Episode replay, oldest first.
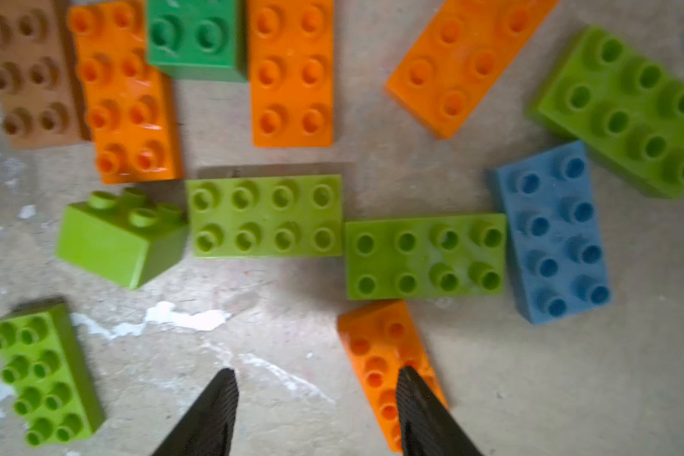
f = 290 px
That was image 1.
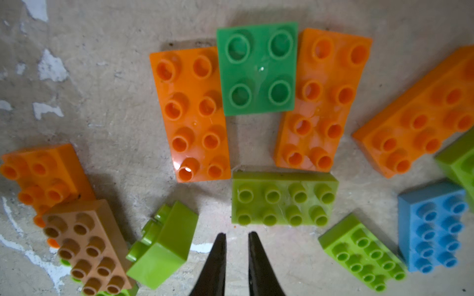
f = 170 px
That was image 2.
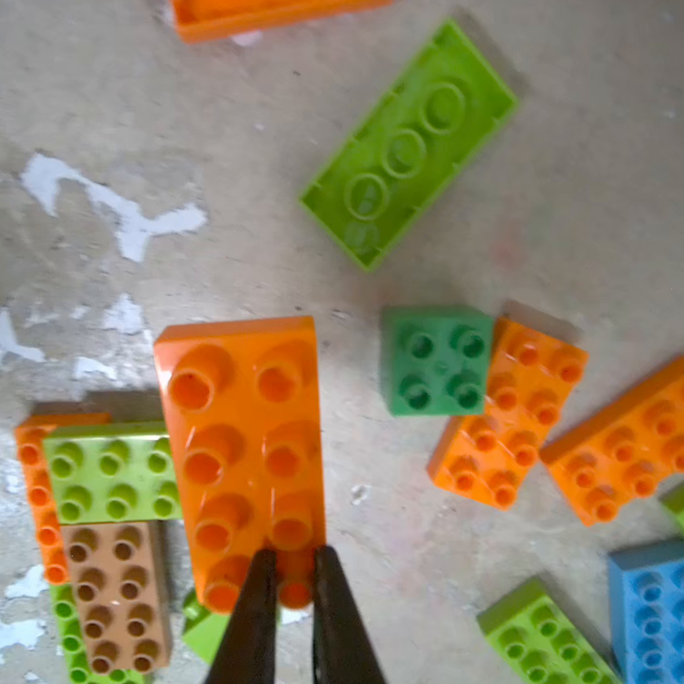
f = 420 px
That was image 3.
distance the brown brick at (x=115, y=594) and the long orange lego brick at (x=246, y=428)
around 11.6 centimeters
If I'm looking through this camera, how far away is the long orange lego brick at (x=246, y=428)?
around 8.5 centimeters
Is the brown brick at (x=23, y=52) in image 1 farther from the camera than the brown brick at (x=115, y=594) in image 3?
no
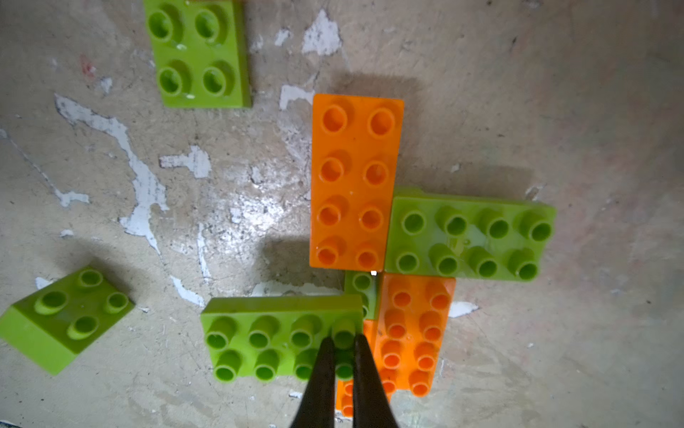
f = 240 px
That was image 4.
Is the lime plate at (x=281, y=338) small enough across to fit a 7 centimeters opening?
yes
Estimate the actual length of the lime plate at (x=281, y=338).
around 5.8 centimeters
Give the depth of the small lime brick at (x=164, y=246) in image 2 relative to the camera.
around 8.5 centimeters
